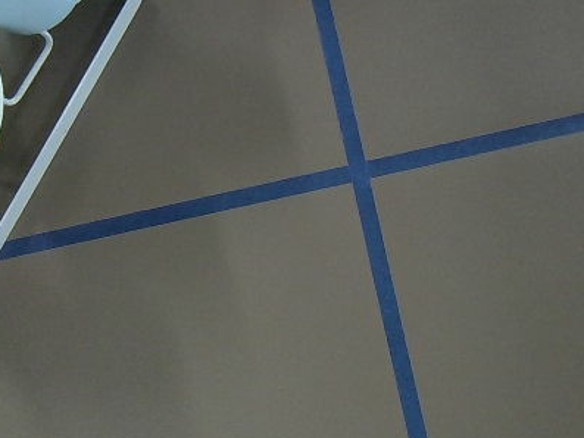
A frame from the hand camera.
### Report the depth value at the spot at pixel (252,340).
It's roughly 37.6 centimeters from the lens.

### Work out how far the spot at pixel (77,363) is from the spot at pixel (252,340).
My estimate is 9.8 centimeters.

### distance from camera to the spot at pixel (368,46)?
Estimated at 39.1 centimeters.

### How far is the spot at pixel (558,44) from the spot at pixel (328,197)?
It comes to 15.4 centimeters.

